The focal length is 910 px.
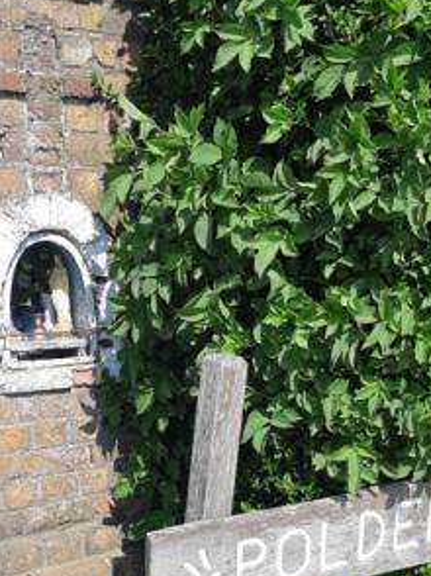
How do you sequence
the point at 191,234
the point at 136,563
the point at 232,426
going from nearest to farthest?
the point at 232,426 < the point at 191,234 < the point at 136,563

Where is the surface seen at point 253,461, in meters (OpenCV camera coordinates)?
(0.11, 0.52, 2.69)

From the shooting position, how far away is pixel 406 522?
2.54 meters

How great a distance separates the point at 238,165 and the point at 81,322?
881 millimetres

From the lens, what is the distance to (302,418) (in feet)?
8.12

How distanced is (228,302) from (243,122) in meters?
0.51

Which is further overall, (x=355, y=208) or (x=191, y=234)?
(x=191, y=234)

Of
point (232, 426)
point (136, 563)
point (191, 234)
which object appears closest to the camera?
point (232, 426)

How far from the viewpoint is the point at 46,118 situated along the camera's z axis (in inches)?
115

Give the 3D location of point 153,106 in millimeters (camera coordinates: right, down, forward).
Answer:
(-203, -581, 3046)

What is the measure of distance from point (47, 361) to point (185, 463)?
58cm

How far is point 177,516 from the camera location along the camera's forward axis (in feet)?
9.89

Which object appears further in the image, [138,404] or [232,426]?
[138,404]

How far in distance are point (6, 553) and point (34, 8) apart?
1726mm

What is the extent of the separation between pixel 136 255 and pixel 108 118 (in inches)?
21.5

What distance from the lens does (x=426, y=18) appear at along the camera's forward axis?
7.21 feet

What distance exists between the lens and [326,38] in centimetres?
243

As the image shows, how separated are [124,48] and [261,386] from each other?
123 centimetres

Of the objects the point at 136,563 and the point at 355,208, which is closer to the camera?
the point at 355,208

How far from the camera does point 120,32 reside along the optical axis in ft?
9.99

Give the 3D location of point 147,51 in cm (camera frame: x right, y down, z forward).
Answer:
(-22, -74, 300)

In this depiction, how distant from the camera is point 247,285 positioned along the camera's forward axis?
2.48 metres

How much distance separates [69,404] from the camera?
3022 mm
